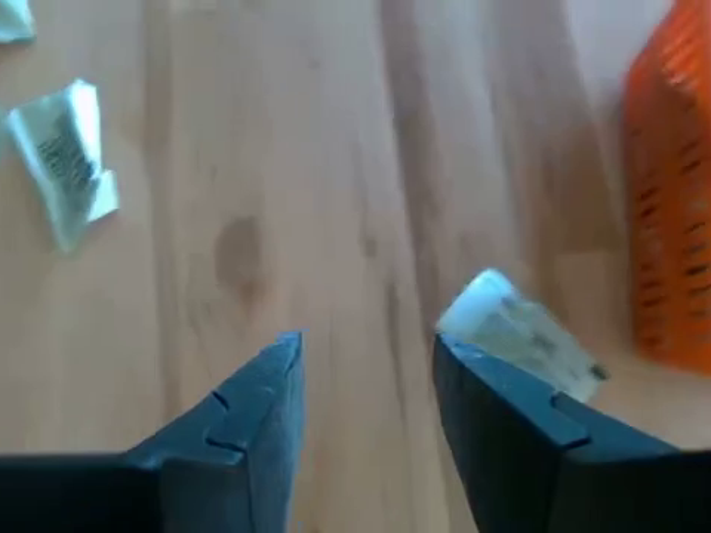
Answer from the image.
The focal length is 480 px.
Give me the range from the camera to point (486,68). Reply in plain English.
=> Along the camera's viewing axis, point (486,68) is 20.8 cm out.
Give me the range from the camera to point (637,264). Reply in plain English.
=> Along the camera's viewing axis, point (637,264) is 19.1 cm out.
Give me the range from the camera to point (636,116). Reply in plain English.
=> Along the camera's viewing axis, point (636,116) is 20.0 cm out.
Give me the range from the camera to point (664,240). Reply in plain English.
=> Along the camera's viewing axis, point (664,240) is 17.5 cm out.
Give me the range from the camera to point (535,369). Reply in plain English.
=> Along the camera's viewing axis, point (535,369) is 18.0 cm out.
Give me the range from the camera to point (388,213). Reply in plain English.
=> Along the camera's viewing axis, point (388,213) is 18.7 cm out.
